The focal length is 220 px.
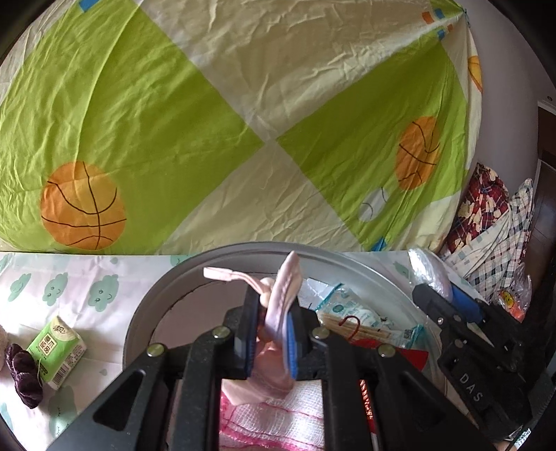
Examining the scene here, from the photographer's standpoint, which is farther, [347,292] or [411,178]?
[411,178]

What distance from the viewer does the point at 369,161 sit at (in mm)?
320

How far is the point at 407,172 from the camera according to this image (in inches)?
13.64

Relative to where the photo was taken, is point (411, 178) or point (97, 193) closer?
point (97, 193)

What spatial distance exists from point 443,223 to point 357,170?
0.297 metres

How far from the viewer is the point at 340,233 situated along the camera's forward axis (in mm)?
373

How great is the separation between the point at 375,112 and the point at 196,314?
1.199 ft

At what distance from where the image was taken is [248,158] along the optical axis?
251 mm

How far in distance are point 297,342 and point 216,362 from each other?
3.1 centimetres

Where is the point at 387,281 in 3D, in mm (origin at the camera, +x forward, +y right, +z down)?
(217, 125, 62)

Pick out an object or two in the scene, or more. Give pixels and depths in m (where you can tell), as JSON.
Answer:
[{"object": "plastic packet", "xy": [351, 314]}, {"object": "pink-edged white towel", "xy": [277, 419], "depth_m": 0.092}, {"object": "round grey basin", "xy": [165, 300], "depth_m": 0.172}, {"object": "dark purple scrunchie", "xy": [24, 377]}, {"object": "wrinkled green-and-cream sheet", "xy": [172, 121], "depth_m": 0.186}, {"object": "pale pink cloth", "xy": [277, 314], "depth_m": 0.097}]

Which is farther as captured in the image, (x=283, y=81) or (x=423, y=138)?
(x=423, y=138)

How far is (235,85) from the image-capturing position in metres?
0.191

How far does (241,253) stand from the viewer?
0.798 feet

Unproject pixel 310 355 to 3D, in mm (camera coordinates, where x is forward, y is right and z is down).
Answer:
(68, 12, 48)

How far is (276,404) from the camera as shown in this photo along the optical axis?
97 millimetres

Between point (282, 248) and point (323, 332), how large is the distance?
181 mm

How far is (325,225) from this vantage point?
358 millimetres
